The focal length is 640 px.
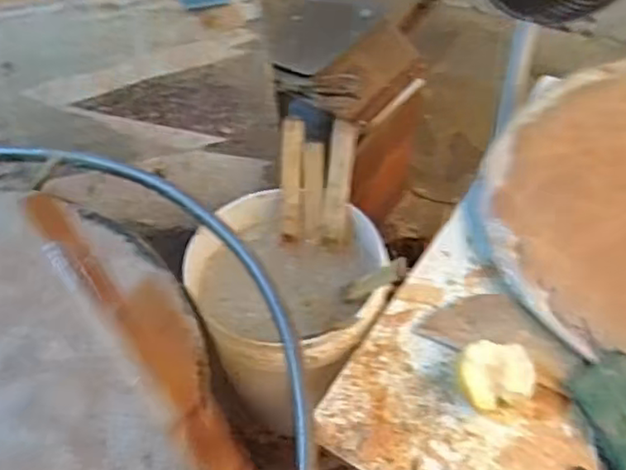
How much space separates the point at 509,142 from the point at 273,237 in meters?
0.40

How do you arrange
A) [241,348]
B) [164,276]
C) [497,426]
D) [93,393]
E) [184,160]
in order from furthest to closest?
[184,160]
[241,348]
[497,426]
[164,276]
[93,393]

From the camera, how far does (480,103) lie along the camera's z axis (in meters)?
2.17

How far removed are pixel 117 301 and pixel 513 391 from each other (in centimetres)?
44.5

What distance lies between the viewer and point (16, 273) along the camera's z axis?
69.4cm

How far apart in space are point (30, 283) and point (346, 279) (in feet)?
1.42

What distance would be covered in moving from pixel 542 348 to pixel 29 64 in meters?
0.82

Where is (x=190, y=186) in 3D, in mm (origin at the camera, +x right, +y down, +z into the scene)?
(-214, -85, 1125)

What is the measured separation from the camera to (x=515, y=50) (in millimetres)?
1202

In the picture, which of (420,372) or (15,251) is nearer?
(15,251)

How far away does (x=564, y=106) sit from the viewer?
1.01 metres

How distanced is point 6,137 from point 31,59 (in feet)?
0.41

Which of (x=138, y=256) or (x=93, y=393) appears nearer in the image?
(x=93, y=393)

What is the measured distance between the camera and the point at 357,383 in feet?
2.57

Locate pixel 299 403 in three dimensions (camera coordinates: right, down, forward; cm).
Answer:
(-1.2, 15.8, 60.1)

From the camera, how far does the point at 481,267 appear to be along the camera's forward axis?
0.88 m

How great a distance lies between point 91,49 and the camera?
3.083 ft

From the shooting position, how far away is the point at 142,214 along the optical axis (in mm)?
1149

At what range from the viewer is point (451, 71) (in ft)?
7.59

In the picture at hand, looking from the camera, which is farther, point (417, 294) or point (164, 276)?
point (417, 294)

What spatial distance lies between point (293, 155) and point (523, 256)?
14.24 inches

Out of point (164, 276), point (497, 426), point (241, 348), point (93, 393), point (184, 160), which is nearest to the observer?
point (93, 393)

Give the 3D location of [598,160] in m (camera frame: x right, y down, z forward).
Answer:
(0.412, -0.108, 0.915)
